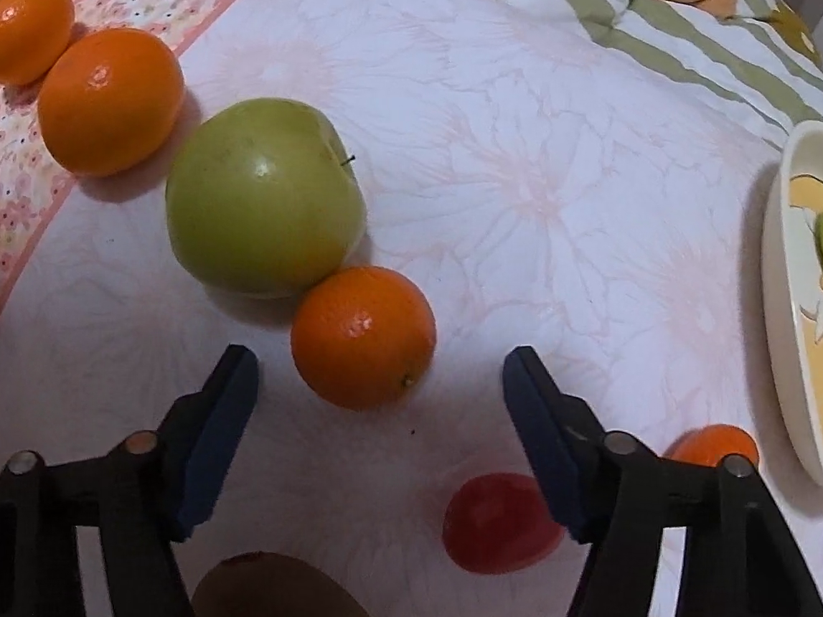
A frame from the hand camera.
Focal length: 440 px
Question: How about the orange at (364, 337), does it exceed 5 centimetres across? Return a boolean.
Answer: false

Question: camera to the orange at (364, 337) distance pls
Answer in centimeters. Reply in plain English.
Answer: Its depth is about 9.6 centimetres.

